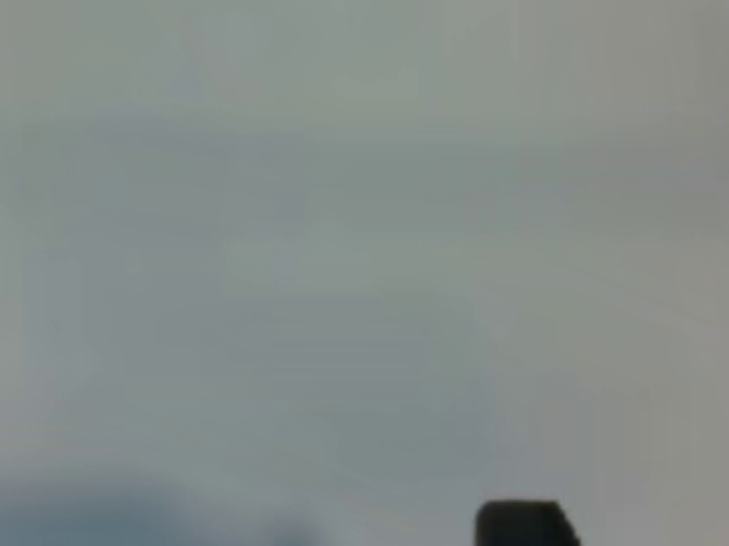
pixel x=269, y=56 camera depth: 350 millimeters
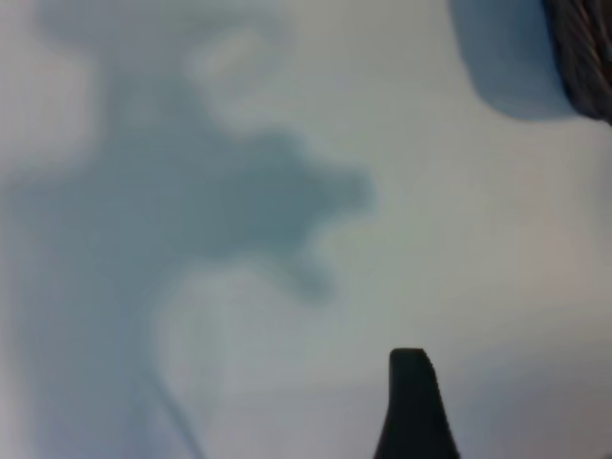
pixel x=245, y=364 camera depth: 285 millimeters
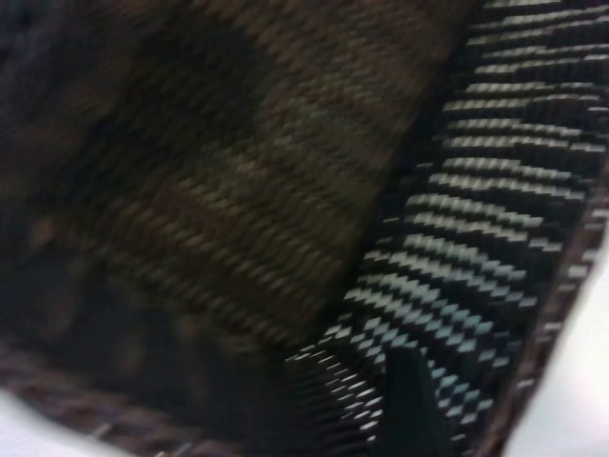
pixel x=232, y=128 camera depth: 216 millimeters
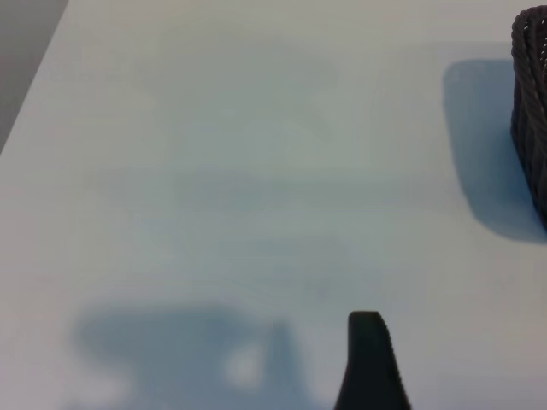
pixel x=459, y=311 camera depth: 281 millimeters
